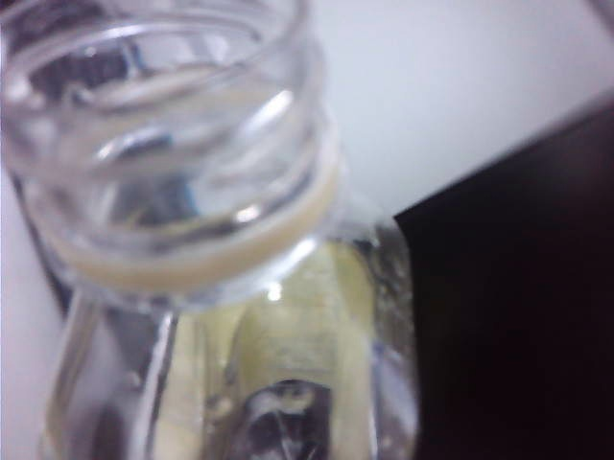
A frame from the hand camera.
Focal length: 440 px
Operator: Say how far the spot at pixel (20, 238) is from the spot at pixel (45, 374). In inches, please.
Robot: Measured in 3D, the distance from the spot at pixel (20, 238) to the spot at pixel (45, 374) is 3.0 inches.
Operator: Is the spot at pixel (532, 199) farther from the camera than the spot at pixel (20, 238)?
Robot: no
Operator: How far back from the lens is the spot at pixel (45, 374)? In inches, please.
Robot: Looking through the camera, the spot at pixel (45, 374) is about 8.4 inches away.
Operator: How much is the distance from the spot at pixel (532, 199) to the spot at pixel (502, 305)? In inches, please.
Robot: Measured point to point, the spot at pixel (532, 199) and the spot at pixel (502, 305) are 1.9 inches apart.
Operator: What depth does the camera see the spot at pixel (519, 304) at? In inches, please.
Robot: Looking through the camera, the spot at pixel (519, 304) is about 7.4 inches away.
Operator: How far away does the spot at pixel (581, 340) sit from the point where this was shot? In inches, please.
Robot: Measured from the camera, the spot at pixel (581, 340) is 7.0 inches away.
Operator: From this vantage point, how far off is the spot at pixel (573, 312)? In inches, please.
Robot: Looking through the camera, the spot at pixel (573, 312) is about 7.1 inches away.
